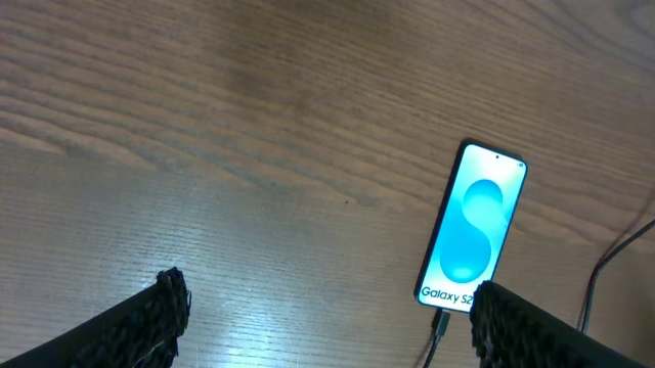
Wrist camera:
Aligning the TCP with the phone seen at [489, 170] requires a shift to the right.
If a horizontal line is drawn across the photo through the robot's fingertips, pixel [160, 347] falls below it.
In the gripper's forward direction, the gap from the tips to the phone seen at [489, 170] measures 214 mm.
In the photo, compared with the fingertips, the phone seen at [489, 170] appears higher.
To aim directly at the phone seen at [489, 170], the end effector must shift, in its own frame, down.
